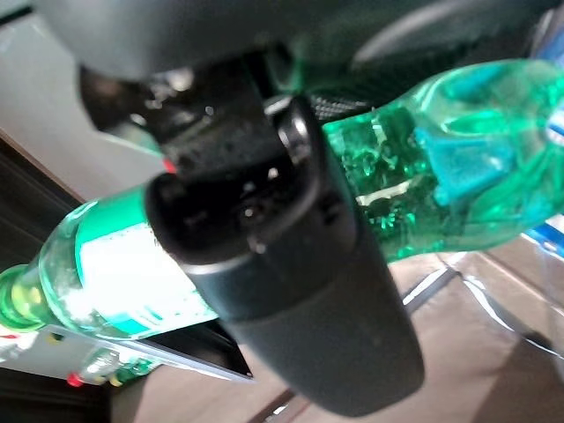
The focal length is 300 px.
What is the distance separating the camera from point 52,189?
87.6cm

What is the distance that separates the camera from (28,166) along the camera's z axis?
83.4cm

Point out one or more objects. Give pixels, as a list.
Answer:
- green bottle (422, 185)
